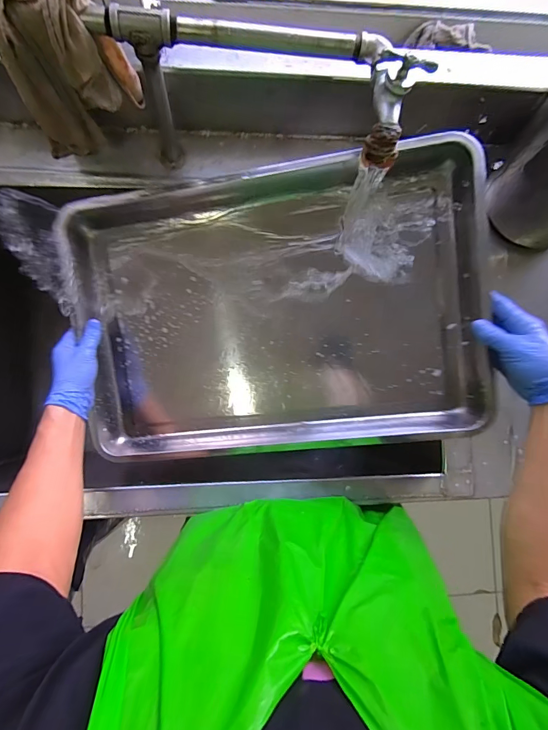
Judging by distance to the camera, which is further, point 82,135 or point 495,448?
point 495,448

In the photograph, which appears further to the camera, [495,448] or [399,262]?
[495,448]

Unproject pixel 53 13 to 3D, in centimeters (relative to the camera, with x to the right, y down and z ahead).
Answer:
(-21.0, -33.3, 36.2)

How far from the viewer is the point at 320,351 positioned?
570 millimetres

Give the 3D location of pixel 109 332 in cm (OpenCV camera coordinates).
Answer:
(-26.8, -5.2, 59.4)

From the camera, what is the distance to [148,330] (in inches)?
23.46

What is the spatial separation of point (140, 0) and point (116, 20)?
0.713 feet

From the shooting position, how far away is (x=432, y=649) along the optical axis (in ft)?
0.738

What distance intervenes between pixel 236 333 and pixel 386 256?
24.8 cm

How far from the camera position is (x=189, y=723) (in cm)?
17.2

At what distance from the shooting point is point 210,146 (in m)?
0.587

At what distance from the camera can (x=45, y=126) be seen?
18.45 inches

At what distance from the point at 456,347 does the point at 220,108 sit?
49.0 centimetres

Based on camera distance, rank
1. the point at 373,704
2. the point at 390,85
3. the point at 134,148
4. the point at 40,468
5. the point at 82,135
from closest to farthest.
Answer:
the point at 373,704, the point at 390,85, the point at 40,468, the point at 82,135, the point at 134,148

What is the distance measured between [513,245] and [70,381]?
2.386ft

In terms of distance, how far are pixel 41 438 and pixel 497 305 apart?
604 mm

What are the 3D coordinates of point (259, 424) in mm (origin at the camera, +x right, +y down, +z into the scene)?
(-23, 96, 581)

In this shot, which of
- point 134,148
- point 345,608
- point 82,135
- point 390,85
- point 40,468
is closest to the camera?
point 345,608

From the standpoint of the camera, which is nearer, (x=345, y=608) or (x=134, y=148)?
(x=345, y=608)

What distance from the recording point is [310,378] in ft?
1.880

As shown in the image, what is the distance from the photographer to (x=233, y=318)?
1.899 feet

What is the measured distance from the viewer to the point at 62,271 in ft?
1.792

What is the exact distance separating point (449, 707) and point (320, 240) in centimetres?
51.1
